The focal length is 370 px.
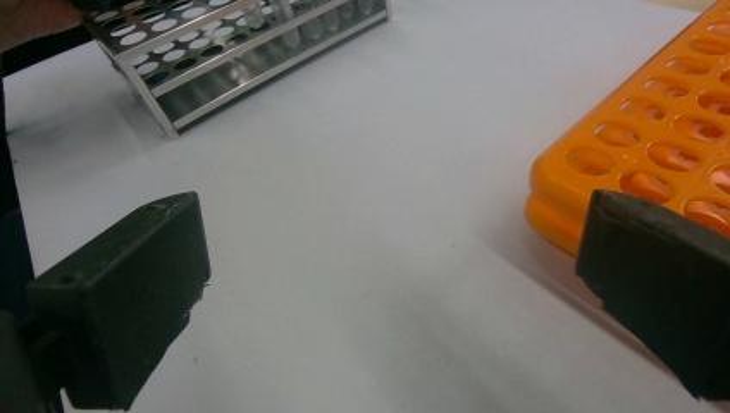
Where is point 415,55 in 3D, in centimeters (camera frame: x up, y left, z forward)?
(13.3, -4.6, 32.7)

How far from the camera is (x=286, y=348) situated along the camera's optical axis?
172 millimetres

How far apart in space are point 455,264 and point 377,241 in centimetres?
4.3

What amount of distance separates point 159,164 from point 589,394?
298 millimetres

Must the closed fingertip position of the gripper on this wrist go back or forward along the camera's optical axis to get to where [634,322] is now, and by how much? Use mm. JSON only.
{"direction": "back", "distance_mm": 39}

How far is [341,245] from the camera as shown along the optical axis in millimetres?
206

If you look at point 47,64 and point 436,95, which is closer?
point 436,95

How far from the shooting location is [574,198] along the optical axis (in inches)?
5.69

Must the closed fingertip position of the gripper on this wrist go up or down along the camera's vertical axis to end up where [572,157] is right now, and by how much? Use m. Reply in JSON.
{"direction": "up", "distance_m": 0.030}

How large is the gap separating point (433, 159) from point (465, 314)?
0.105 meters

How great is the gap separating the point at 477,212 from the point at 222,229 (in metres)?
0.151

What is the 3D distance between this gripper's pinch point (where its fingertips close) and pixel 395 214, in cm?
10.3

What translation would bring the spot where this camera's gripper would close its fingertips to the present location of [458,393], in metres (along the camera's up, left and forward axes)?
(-0.066, -0.029, 0.037)

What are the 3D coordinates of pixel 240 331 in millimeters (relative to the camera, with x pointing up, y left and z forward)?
(-60, 60, 182)

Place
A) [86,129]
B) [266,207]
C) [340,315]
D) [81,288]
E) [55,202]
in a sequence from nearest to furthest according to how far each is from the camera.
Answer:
1. [81,288]
2. [340,315]
3. [266,207]
4. [55,202]
5. [86,129]

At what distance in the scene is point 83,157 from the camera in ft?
0.998

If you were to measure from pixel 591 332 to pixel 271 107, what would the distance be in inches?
10.49

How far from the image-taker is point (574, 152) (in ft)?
0.523

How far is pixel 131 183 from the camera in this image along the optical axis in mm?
272

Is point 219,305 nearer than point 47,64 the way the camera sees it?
Yes

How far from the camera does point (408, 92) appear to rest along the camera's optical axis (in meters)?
0.293

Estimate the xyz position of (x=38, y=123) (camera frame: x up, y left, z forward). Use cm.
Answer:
(8.1, 30.9, 35.3)

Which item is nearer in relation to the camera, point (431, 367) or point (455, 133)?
point (431, 367)

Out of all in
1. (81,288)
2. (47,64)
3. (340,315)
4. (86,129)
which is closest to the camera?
(81,288)

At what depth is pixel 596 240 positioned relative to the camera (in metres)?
0.079

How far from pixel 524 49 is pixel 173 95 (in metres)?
0.285

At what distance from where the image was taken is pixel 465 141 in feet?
0.806
